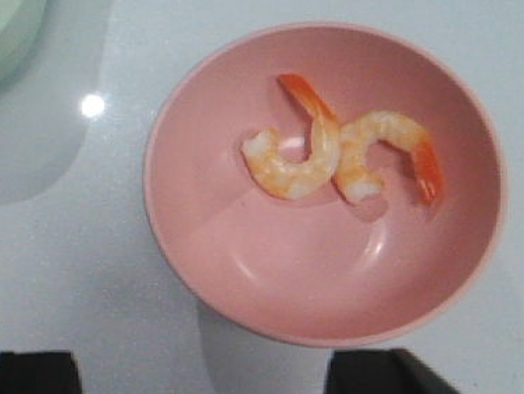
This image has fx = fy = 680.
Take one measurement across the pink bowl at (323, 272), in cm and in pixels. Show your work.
True size ~ 13.2 cm
Edge pixels: (153, 127), (495, 241)
Size in the image = sqrt((495 - 153)**2 + (241 - 127)**2) = 360 px
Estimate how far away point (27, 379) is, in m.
0.101
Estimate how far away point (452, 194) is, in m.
0.279
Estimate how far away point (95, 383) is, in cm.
29.6
